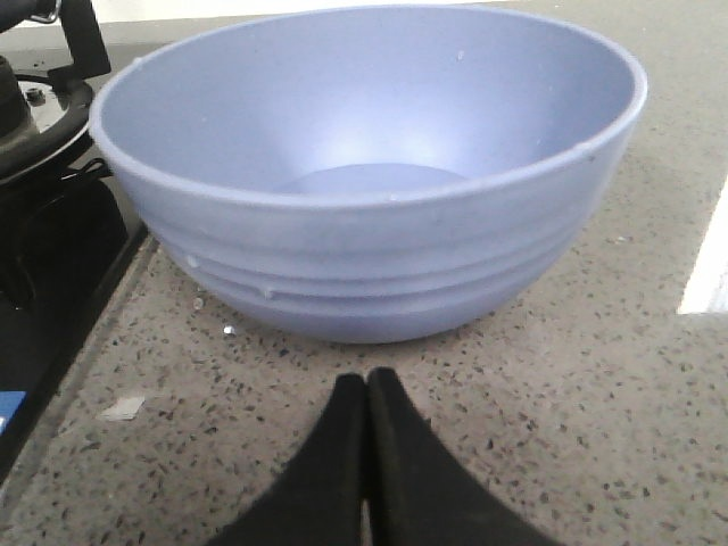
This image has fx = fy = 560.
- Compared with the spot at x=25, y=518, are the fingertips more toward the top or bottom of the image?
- top
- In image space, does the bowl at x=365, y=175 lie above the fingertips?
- yes
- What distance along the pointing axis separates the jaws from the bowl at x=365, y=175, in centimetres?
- 13.6 cm
